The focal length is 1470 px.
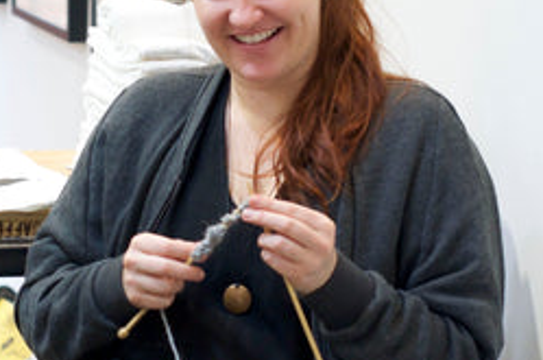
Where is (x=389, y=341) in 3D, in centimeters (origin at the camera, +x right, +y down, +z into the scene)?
(14, 19, 174)

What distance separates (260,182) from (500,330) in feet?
1.17

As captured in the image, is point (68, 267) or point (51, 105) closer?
point (68, 267)

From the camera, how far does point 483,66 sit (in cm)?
225

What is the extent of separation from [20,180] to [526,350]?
0.96 m

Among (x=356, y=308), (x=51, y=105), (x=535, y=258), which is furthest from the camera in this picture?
(x=51, y=105)

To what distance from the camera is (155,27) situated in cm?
268

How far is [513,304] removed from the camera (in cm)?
225

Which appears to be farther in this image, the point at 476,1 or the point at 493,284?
the point at 476,1

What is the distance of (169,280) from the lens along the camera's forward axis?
5.79 feet

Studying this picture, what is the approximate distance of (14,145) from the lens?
5.04 meters

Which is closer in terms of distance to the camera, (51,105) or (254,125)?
(254,125)

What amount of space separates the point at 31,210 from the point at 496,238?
2.82ft

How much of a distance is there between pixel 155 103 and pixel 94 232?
0.20m

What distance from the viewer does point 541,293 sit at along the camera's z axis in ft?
7.00

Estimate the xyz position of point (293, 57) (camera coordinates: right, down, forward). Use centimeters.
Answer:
(3, -16, 193)

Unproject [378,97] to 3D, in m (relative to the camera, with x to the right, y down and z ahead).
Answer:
(0.14, -0.11, 1.92)

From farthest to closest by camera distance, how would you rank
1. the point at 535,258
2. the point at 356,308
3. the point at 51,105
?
the point at 51,105, the point at 535,258, the point at 356,308

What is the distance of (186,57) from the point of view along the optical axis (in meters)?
2.60

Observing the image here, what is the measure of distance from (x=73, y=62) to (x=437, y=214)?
2448 millimetres

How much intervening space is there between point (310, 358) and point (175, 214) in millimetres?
261

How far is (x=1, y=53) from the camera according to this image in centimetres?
510

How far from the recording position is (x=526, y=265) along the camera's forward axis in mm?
2195
